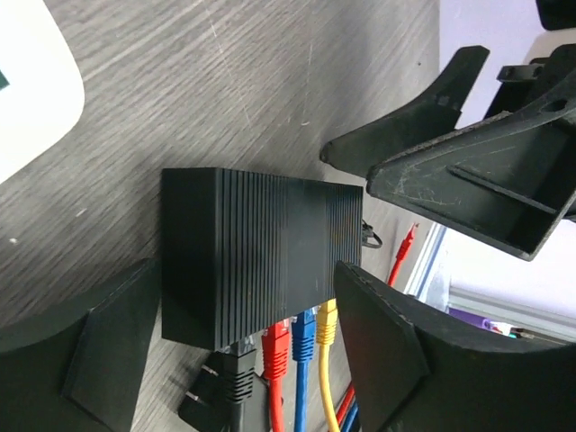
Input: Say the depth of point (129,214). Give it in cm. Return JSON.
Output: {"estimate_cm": 14}
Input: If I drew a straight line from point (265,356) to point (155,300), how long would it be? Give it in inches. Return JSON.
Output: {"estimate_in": 3}
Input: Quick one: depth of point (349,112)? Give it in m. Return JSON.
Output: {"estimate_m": 0.28}
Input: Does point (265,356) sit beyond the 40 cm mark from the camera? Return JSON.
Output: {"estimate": false}
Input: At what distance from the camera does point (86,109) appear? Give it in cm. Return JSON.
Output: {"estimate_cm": 12}
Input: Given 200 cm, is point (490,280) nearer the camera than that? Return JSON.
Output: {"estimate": true}
